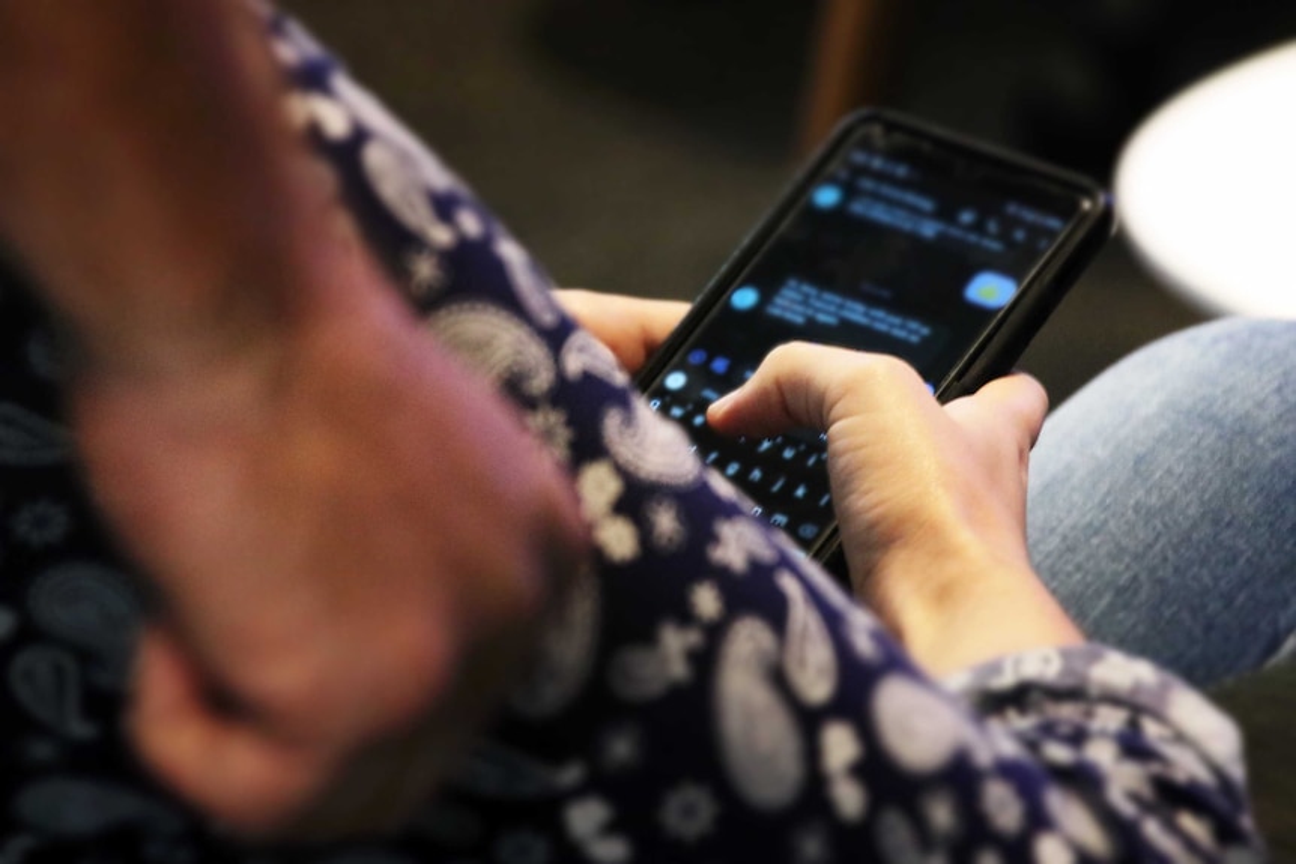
What would you say the width of the black smartphone seen at 878,290 is? I need it in inches.

2.6

